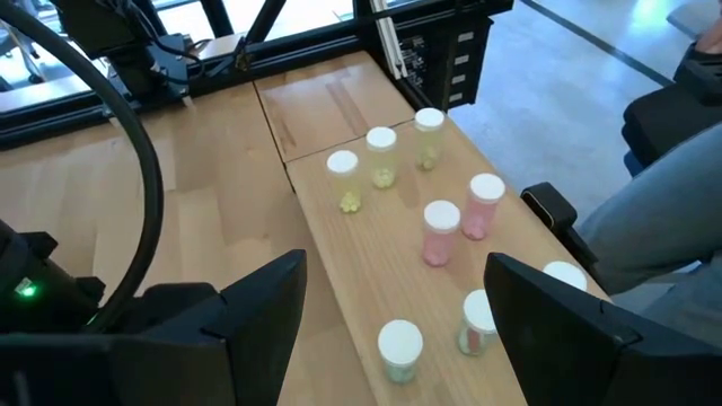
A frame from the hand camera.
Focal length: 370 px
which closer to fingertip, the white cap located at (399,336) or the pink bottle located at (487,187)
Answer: the white cap
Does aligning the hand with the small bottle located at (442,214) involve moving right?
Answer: yes
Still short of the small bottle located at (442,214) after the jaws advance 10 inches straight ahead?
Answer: no
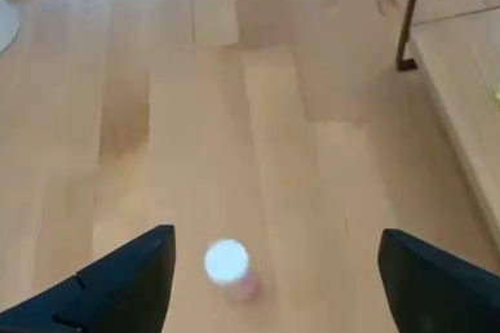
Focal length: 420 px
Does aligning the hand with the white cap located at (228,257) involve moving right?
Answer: no
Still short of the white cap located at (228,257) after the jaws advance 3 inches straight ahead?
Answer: yes
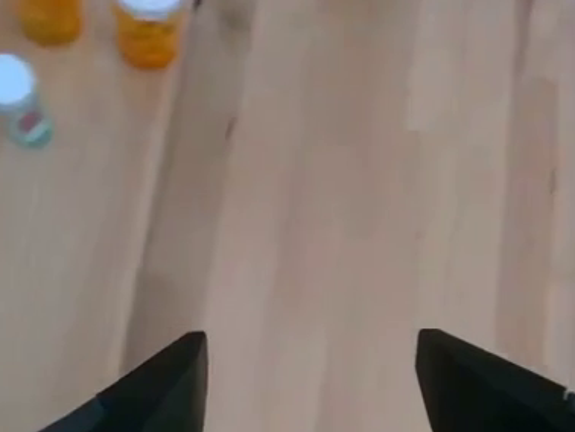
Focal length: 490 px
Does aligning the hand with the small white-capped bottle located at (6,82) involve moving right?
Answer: no
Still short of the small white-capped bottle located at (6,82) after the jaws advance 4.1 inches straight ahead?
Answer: yes
